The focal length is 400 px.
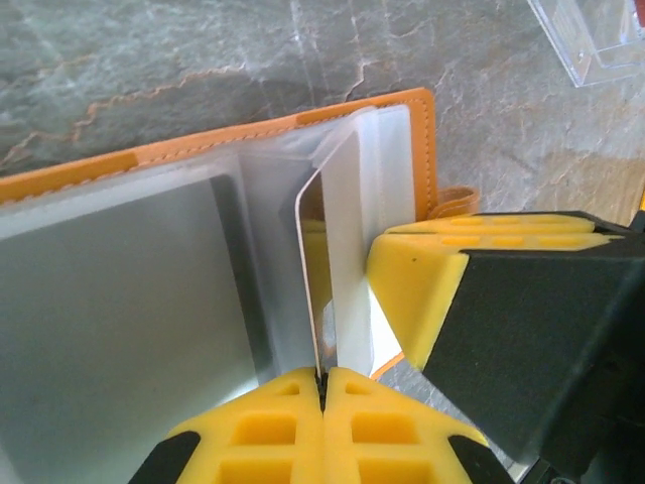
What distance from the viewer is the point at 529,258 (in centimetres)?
8.8

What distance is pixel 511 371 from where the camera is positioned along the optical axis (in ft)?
0.310

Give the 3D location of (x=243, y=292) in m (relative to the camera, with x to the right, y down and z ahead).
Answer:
(-0.019, 0.013, 0.103)

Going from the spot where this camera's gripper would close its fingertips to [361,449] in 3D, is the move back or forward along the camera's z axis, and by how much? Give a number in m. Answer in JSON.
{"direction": "back", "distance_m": 0.034}

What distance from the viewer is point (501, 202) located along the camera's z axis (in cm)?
20.3

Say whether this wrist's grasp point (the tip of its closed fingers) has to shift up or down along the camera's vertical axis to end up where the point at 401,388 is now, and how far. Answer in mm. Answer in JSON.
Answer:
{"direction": "down", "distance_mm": 31}

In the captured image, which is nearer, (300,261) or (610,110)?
(300,261)

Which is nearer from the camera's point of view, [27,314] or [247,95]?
[27,314]

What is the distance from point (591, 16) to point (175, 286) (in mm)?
268

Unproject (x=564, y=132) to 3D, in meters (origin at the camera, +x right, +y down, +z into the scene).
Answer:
(0.151, -0.067, 0.239)

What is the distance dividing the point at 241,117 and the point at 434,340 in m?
0.075

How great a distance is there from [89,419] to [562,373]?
10.5cm

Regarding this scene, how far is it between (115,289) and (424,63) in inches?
4.80

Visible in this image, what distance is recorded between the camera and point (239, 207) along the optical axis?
97 mm

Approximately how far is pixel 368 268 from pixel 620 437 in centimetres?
7.5

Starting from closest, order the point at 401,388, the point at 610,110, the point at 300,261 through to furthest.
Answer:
the point at 300,261 < the point at 401,388 < the point at 610,110

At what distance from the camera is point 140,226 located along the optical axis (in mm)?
84

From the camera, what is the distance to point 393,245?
11.5cm

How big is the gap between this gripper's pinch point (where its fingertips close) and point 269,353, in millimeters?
23

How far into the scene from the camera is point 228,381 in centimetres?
10.5

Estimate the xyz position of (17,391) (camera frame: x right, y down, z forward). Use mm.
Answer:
(-57, 28, 74)

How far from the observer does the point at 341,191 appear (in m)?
0.107

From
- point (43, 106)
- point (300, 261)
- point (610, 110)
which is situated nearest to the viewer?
point (43, 106)

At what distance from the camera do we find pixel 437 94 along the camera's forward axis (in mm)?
147

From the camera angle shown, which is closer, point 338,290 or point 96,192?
point 96,192

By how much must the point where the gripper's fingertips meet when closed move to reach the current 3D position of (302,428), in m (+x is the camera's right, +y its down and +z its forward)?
(-0.004, -0.004, -0.028)

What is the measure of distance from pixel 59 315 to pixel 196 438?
3.8 centimetres
